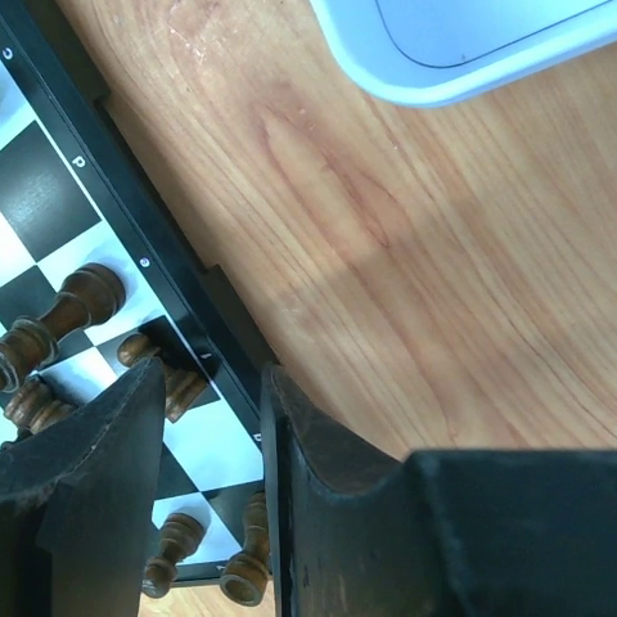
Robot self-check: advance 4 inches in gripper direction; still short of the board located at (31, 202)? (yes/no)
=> no
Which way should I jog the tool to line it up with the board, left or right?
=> left
